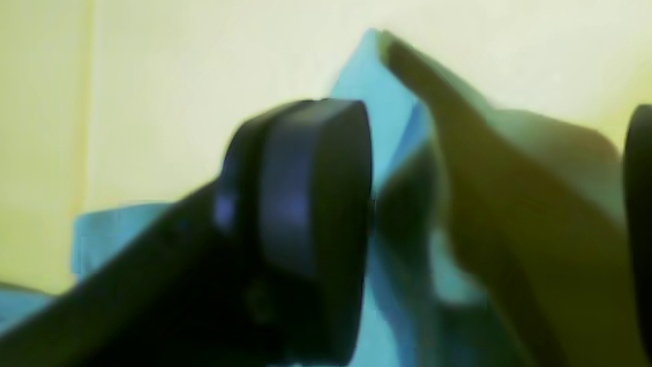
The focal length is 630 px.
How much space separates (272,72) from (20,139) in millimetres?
122

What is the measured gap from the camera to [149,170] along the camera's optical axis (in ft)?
0.73

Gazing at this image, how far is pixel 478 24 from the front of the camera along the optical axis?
148mm

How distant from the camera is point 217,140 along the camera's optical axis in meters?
0.20

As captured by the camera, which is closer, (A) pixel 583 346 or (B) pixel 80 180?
(A) pixel 583 346

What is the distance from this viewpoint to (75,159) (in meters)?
0.25

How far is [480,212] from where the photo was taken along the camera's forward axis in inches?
5.76

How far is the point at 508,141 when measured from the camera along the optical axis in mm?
144

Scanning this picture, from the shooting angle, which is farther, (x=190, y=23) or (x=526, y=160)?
(x=190, y=23)

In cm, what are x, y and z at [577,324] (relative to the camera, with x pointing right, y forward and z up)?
(5.7, 13.6, -3.3)

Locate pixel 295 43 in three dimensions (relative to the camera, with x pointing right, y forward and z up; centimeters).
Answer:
(-0.7, 18.4, 3.9)

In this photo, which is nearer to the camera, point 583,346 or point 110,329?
point 110,329

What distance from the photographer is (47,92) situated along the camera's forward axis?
0.839 ft

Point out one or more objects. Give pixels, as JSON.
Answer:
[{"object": "shirt", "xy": [396, 91]}]

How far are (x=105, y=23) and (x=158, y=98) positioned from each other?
0.04 meters

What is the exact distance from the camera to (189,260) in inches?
3.18

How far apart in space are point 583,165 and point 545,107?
0.02 meters

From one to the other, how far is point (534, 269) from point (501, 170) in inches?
0.97
